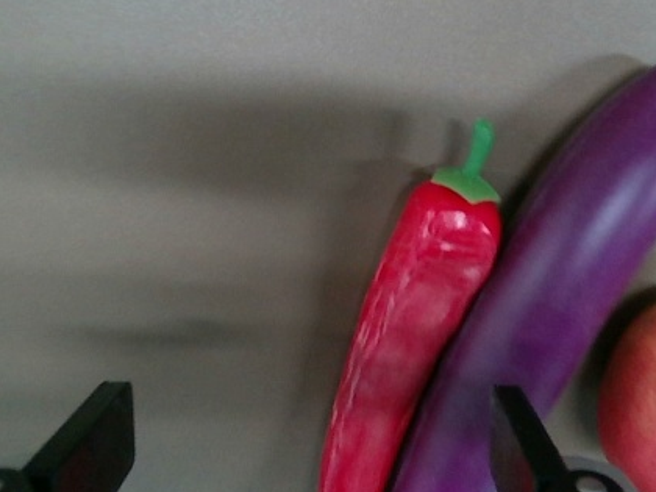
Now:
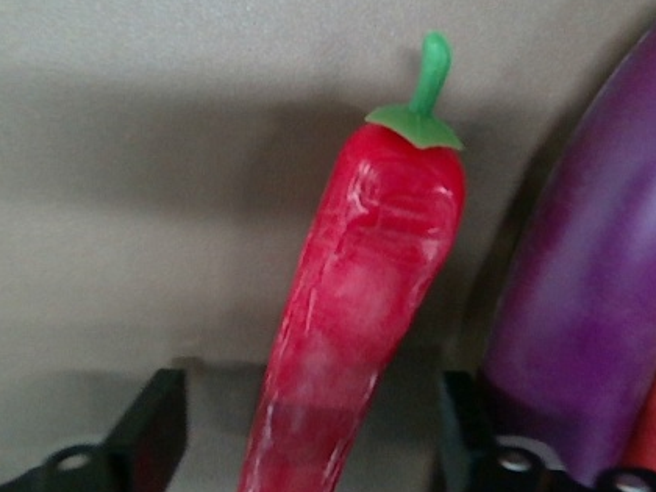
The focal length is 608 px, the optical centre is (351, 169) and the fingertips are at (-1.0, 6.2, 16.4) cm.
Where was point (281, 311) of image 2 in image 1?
[360, 313]
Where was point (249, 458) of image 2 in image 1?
[334, 424]
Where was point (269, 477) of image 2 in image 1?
[351, 440]
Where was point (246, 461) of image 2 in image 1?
[331, 426]
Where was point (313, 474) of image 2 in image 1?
[385, 435]
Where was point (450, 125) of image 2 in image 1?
[490, 183]
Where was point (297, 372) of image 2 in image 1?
[375, 360]
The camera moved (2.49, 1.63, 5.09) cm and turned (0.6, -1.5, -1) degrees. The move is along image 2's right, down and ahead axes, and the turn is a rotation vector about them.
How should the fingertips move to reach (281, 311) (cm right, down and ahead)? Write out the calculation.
Match in image 1: (360, 313)
Lens distortion: small
With the camera's turn undone = (360, 313) rotated by (-0.6, 1.5, 1) degrees = (373, 320)
Disparity in x = 373 - 281 = 92 px
Pixels from centre = 373 - 351 = 22 px
Depth = (focal length * move right - pixels from centre * move ahead) / disparity = (608 * 2.49 - 22 * 5.09) / 92 = (1513.92 - 111.98) / 92 = 1401.94 / 92 = 15.2 cm
Right of the camera = (x - centre x) * depth / focal length = (281 - 351) * 15.2 / 608 = -1.8 cm
Down from the camera = (y - centre y) * depth / focal length = (311 - 169) * 15.2 / 608 = 3.6 cm
From the fingertips = (right, down, depth) - fingertips = (-1.8, 3.6, 15.2) - (-1.0, 6.2, 16.4) = (-0.8, -2.6, -1.2) cm
Is that point where the fingertips would close? no
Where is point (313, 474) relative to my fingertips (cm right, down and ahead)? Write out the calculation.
Match in image 1: (385, 435)
Lens distortion: small
With the camera's turn undone = (385, 435) rotated by (-0.6, 1.5, 1) degrees = (396, 444)
Disparity in x = 396 - 313 = 83 px
Pixels from centre = 396 - 351 = 45 px
Depth = (focal length * move right - pixels from centre * move ahead) / disparity = (608 * 2.49 - 45 * 5.09) / 83 = (1513.92 - 229.05) / 83 = 1284.87 / 83 = 15.5 cm
Right of the camera = (x - centre x) * depth / focal length = (313 - 351) * 15.5 / 608 = -1.0 cm
Down from the camera = (y - centre y) * depth / focal length = (474 - 169) * 15.5 / 608 = 7.8 cm
From the fingertips = (right, down, depth) - fingertips = (-1.0, 7.8, 15.5) - (-1.0, 6.2, 16.4) = (0.0, 1.6, -0.9) cm
Is that point where the fingertips would close? maybe
